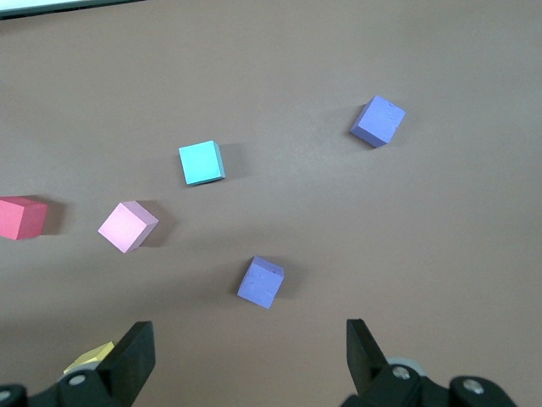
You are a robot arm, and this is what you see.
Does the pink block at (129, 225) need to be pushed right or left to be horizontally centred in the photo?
right
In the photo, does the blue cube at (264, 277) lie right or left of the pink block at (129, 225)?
right
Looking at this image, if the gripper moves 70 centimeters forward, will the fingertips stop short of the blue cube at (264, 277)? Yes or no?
no
